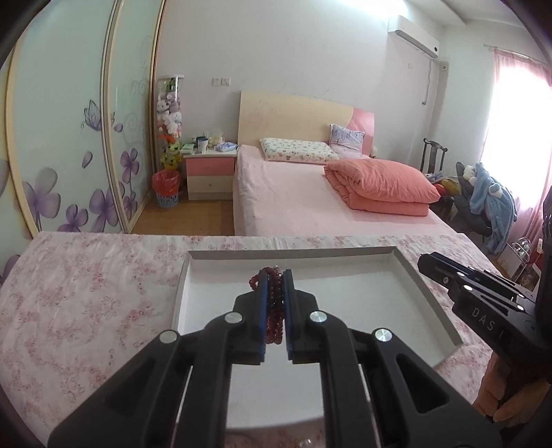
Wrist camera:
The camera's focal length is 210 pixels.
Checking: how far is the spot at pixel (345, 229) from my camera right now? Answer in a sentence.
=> The z-distance from the camera to the spot at pixel (345, 229) is 1006 mm.
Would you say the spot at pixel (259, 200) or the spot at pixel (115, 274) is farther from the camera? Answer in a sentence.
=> Comparing how far the spot at pixel (259, 200) and the spot at pixel (115, 274) are from the camera, the farther is the spot at pixel (259, 200).
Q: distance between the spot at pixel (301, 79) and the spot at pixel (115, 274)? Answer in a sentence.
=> Measured in 3D, the distance from the spot at pixel (301, 79) to the spot at pixel (115, 274) is 2237 mm.
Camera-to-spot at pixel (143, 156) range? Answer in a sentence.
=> The camera sees the spot at pixel (143, 156) at a depth of 1628 mm.
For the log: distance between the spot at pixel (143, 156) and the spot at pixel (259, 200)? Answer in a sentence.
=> The spot at pixel (143, 156) and the spot at pixel (259, 200) are 1348 mm apart.
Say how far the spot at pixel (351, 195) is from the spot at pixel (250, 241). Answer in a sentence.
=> Taking depth into account, the spot at pixel (351, 195) and the spot at pixel (250, 241) are 993 mm apart.
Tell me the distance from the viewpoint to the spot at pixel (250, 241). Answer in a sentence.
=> Measured from the camera, the spot at pixel (250, 241) is 349 mm away.
